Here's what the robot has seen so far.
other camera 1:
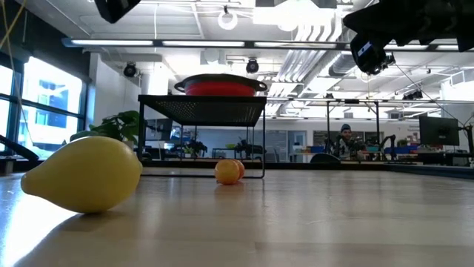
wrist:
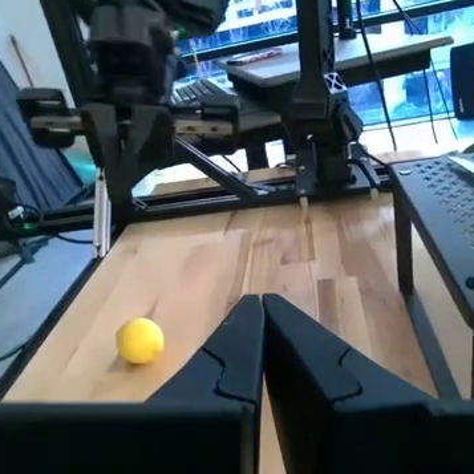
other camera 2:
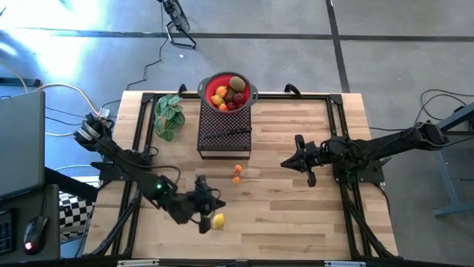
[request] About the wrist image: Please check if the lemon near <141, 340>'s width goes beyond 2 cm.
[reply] yes
